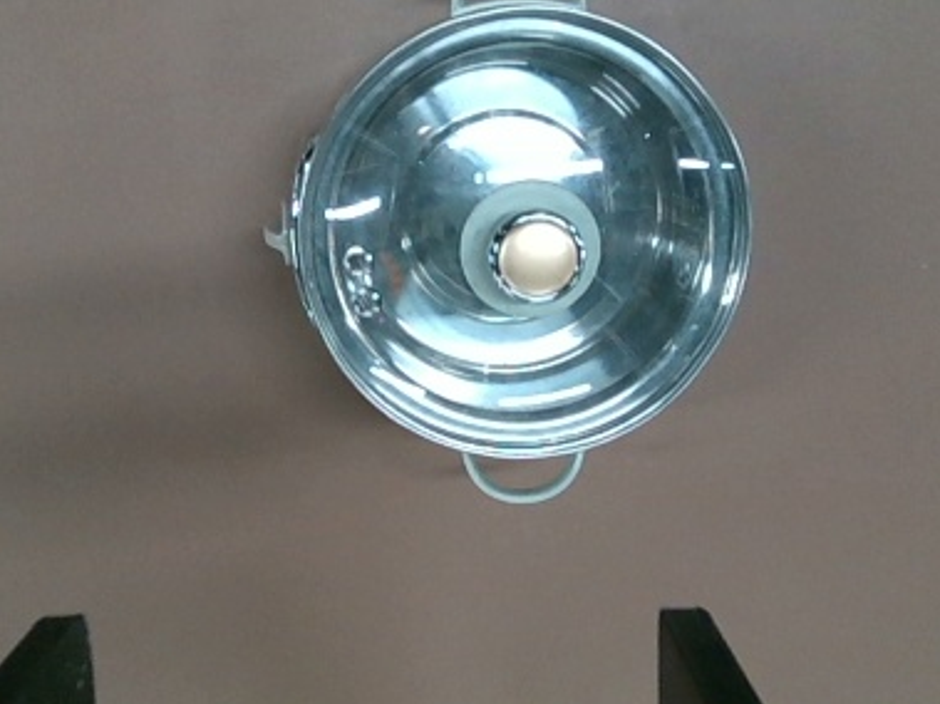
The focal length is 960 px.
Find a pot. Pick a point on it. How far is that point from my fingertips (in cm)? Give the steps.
Where the fingertips would meet: pixel (377, 628), depth ≈ 16.4 cm
Pot: pixel (519, 256), depth ≈ 44.2 cm
Ahead = object depth - fingertip depth = 44.2 - 16.4 = 27.8 cm
Right of the fingertips ≈ 4.7 cm
Down from the fingertips ≈ -7.0 cm
Total distance = sqrt(ahead^2 + right^2 + down^2) = sqrt(27.8^2 + 4.7^2 + (-7.0)^2) = 29.1 cm
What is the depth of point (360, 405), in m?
0.65
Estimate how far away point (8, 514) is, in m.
0.66
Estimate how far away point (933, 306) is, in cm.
64.8
